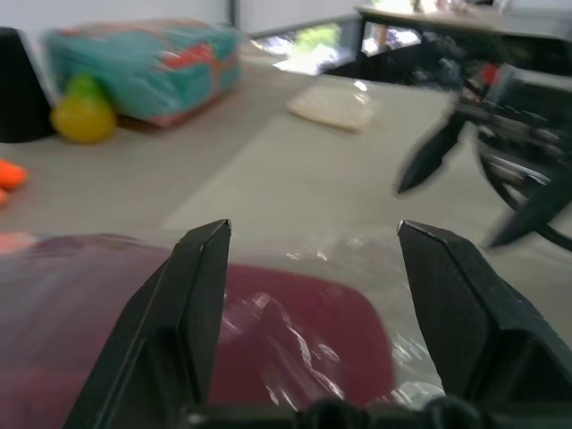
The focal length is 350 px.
How far from the camera would you say the spot at pixel (154,118) is?
38.0 centimeters
How far from the camera would you say the spot at pixel (223,283) is?
9.0 centimeters
How far from the camera would you say the spot at pixel (405,249) is?
9.9 centimeters
How far from the camera would you say the spot at pixel (289,105) is?
47.4 centimeters
How far from the camera would you say the spot at pixel (164,288) is?
6.7 centimeters
How far from the camera would you say the spot at pixel (512,121) is?
20.0 centimeters
From the camera, how far is the spot at pixel (492,103)?
21.0 centimeters
Distance between the spot at pixel (405,249) and the spot at pixel (164,288) please
6.5 centimeters
